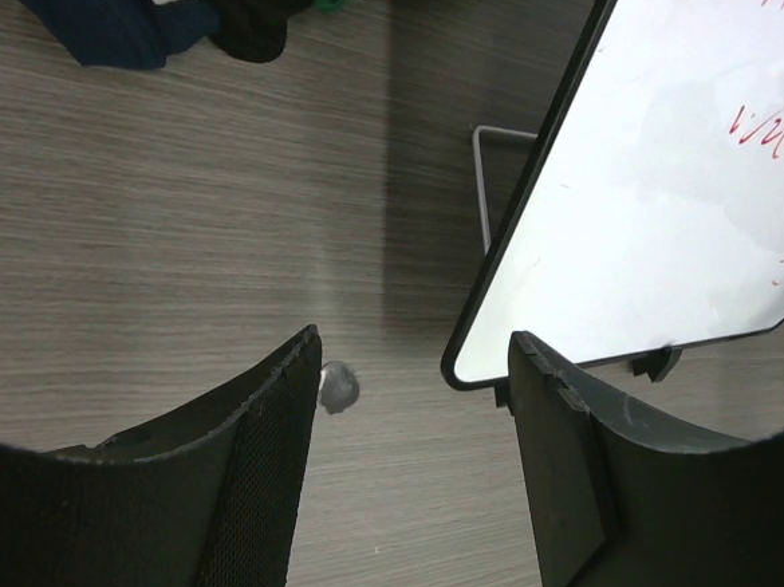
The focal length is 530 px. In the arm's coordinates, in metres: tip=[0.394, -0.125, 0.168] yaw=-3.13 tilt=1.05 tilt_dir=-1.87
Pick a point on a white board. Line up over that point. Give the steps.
White board: at (692, 192)
Going straight down, the gripper lands at: (286, 331)
Error right in the picture ≈ 0.192 m
Error up in the picture ≈ 0.076 m
Picture right, in the arm's axes = (cos(yaw), sin(yaw)) = (cos(-3.13), sin(-3.13)) = (-1.000, -0.012)
Picture up, in the arm's axes = (-sin(yaw), cos(yaw)) = (0.012, -1.000)
Move = error right · picture right + error up · picture up = 0.192 · (-1.000, -0.012) + 0.076 · (0.012, -1.000) = (-0.191, -0.078) m
New position = tip + move = (0.394, -0.125) + (-0.191, -0.078) = (0.203, -0.203) m
Length of the move = √((-0.191)² + (-0.078)²) = 0.206 m
Already lined up (within 0.02 m)? 0.206 ≥ 0.02, so no
